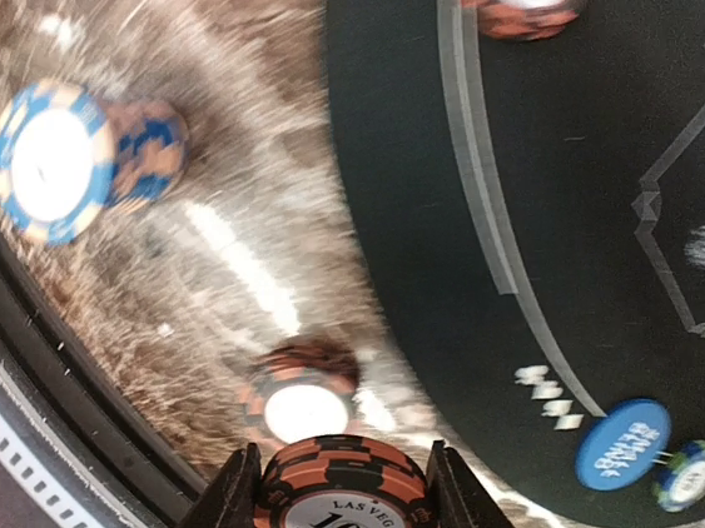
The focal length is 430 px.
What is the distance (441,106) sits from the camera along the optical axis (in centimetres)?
13.3

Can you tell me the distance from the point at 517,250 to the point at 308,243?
0.239 feet

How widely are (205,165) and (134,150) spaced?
36mm

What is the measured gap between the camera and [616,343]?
5.83 inches

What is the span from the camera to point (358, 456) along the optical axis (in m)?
0.077

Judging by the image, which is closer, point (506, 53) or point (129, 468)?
point (506, 53)

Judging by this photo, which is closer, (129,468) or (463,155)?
(463,155)

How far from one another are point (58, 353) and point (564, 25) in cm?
24.5

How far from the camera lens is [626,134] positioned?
131 millimetres

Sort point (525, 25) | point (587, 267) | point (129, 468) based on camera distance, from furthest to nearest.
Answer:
1. point (129, 468)
2. point (587, 267)
3. point (525, 25)

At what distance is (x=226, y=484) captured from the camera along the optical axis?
73 mm

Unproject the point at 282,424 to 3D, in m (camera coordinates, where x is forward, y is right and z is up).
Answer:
(0.143, -0.024, -0.057)

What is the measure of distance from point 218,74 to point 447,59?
0.079 m

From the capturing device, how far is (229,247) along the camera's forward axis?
148mm

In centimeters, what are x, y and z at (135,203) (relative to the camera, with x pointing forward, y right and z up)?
(12.6, -7.0, 1.9)

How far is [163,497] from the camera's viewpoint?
6.86 inches

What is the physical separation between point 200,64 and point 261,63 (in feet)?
0.074

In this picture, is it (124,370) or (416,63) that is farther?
(124,370)

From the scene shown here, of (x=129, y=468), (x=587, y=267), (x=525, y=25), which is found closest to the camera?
(x=525, y=25)

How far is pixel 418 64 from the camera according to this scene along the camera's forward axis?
0.427 feet

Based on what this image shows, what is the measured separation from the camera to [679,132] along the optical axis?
12.9 centimetres

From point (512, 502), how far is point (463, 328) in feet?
0.314

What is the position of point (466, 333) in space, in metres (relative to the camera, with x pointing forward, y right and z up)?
(0.149, 0.041, -0.025)
